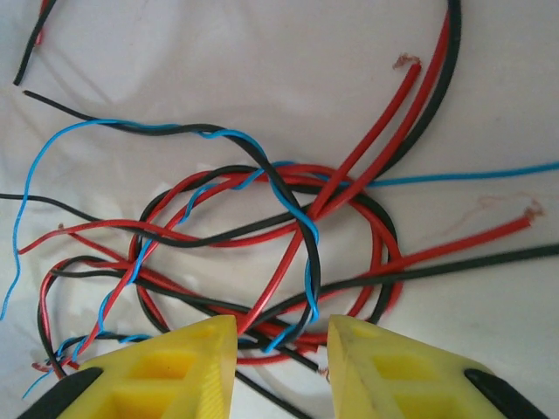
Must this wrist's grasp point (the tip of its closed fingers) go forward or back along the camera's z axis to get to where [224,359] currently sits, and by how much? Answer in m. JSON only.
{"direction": "back", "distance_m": 0.017}

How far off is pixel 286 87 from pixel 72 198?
158 millimetres

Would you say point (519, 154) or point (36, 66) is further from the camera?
point (36, 66)

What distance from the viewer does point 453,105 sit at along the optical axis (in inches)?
3.97

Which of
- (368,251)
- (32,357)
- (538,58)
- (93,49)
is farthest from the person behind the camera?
(32,357)

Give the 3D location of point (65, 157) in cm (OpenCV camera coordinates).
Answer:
(-12.9, -3.2, 20.7)

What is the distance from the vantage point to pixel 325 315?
13.2 cm

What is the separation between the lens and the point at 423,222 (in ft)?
0.360

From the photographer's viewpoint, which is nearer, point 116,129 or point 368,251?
point 368,251

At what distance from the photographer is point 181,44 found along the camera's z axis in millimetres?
150

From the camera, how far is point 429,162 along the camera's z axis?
0.349 feet

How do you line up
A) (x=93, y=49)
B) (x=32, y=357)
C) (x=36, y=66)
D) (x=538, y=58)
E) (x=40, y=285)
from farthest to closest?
(x=32, y=357)
(x=40, y=285)
(x=36, y=66)
(x=93, y=49)
(x=538, y=58)

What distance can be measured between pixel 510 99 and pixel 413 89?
26 mm

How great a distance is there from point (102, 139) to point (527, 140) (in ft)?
0.622

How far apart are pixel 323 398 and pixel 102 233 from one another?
0.485 feet

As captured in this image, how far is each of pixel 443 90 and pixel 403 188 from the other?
3.2 centimetres

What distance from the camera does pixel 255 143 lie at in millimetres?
130

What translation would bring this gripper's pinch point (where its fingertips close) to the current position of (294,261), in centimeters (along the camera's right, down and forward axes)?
(0.5, -1.3, 4.2)

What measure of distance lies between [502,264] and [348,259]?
1.85 inches

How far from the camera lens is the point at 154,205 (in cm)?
16.7

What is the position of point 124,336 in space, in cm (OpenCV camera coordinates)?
(-8.9, 7.4, 19.8)

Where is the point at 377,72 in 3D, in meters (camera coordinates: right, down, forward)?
(0.032, -0.044, 0.110)

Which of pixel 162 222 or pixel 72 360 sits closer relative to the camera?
pixel 162 222

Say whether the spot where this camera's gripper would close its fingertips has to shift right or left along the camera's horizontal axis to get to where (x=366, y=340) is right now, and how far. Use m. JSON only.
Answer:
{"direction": "right", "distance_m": 0.018}

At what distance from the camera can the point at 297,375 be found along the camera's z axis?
0.467ft

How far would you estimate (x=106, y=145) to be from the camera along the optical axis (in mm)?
185

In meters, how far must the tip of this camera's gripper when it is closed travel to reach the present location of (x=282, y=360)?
0.056
